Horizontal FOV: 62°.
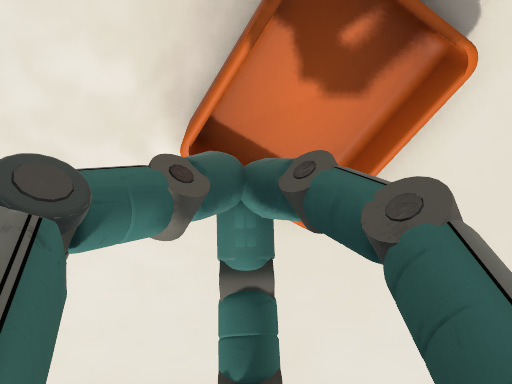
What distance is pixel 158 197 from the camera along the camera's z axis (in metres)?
0.116

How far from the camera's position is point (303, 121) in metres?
0.247

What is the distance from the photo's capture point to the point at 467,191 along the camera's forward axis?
27.9 centimetres

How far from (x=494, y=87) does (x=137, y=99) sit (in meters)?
0.204

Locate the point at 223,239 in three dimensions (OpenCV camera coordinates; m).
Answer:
(-0.012, 0.017, 0.154)

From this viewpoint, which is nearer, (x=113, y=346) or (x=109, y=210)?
(x=109, y=210)

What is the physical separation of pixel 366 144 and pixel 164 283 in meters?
0.188

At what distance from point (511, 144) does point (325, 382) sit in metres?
0.270

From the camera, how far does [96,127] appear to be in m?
0.256

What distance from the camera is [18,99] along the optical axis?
0.810 feet

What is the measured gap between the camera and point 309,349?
0.374 metres

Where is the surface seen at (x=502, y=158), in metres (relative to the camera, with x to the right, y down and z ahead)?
(0.155, -0.021, 0.265)

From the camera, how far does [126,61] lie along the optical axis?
23.4 centimetres

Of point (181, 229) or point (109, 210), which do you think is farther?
point (181, 229)

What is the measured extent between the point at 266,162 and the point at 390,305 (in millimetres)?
241

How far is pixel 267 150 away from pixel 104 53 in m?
0.107

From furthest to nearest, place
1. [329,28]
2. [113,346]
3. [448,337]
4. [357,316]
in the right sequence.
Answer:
[113,346] > [357,316] > [329,28] > [448,337]

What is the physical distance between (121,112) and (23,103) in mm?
57

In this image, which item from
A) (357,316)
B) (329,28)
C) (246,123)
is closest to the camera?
(329,28)

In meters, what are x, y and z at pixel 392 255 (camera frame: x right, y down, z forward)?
(0.030, 0.014, 0.092)

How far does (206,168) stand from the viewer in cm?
13.6

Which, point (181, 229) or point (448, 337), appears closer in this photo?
point (448, 337)

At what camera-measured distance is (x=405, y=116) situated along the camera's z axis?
22.7 centimetres
